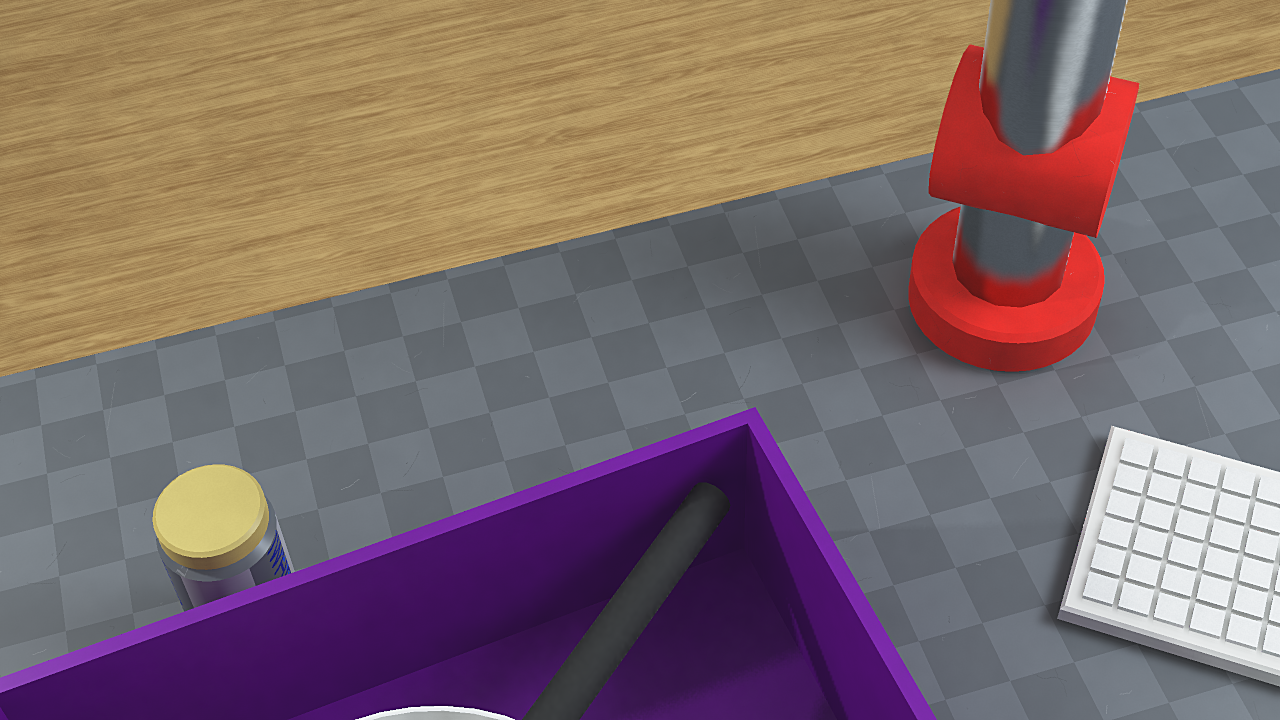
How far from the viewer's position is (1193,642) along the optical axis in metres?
0.965

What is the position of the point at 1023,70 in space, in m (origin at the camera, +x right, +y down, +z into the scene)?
(0.196, -0.148, 0.933)

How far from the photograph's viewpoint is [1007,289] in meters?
1.072

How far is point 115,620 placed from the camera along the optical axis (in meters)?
1.008

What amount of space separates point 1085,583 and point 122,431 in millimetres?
563

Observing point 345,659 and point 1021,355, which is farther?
point 1021,355

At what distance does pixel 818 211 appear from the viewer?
3.882 ft

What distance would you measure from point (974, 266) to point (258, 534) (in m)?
0.443

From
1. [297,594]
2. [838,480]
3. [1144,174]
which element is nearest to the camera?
[297,594]

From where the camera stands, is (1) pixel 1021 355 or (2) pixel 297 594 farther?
(1) pixel 1021 355

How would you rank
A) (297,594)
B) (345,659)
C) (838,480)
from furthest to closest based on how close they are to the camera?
(838,480) > (345,659) > (297,594)

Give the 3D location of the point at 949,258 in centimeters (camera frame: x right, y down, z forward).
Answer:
(18.8, -6.1, 110.9)

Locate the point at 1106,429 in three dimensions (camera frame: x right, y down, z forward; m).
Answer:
(0.273, 0.041, 1.069)

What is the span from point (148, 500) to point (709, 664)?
341 millimetres

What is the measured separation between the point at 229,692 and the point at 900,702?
337 mm

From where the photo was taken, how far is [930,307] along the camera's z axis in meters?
1.090

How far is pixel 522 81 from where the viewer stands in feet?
7.612

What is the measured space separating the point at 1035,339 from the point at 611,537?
29.1 cm

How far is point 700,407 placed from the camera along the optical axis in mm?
1087

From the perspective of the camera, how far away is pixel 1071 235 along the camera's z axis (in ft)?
3.461

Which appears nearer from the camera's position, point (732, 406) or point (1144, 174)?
point (732, 406)

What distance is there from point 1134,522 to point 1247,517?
63 mm

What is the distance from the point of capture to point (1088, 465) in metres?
1.054
